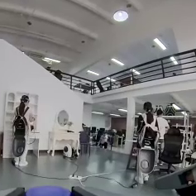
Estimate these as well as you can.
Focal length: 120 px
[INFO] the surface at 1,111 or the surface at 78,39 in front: The surface at 1,111.
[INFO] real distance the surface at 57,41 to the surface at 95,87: 355 centimeters.
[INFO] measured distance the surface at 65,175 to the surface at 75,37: 738 centimeters.
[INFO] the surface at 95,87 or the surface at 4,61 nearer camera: The surface at 4,61.
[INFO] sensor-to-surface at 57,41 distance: 722 centimeters.
